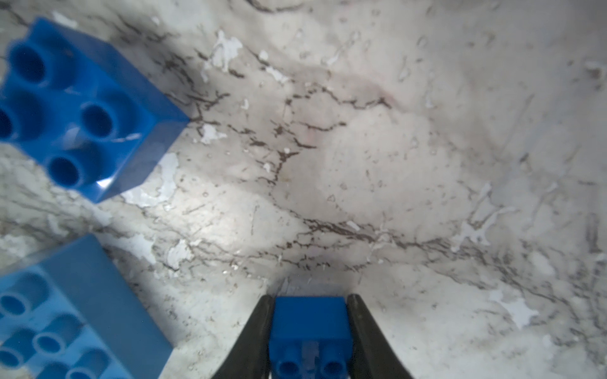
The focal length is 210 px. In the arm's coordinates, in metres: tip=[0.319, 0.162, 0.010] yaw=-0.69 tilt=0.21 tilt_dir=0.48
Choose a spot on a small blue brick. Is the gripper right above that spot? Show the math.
Small blue brick: pixel (310, 337)
Where the gripper would land: (306, 309)
Gap right in the image ≈ 0.000 m
Gap up in the image ≈ 0.004 m
Image right, in the arm's axes = (cos(yaw), sin(yaw)) = (cos(-0.69), sin(-0.69)) = (0.771, -0.637)
Image up, in the arm's axes = (-sin(yaw), cos(yaw)) = (0.637, 0.771)
Move = gap right × image right + gap up × image up = 0.000 × (0.771, -0.637) + 0.004 × (0.637, 0.771) = (0.003, 0.003) m
Goal = tip + move = (0.319, 0.162) + (0.003, 0.003) = (0.322, 0.165) m
Distance to move = √(0.003² + 0.003²) = 0.004 m
Lined up (within 0.02 m)? 0.004 < 0.02, so yes
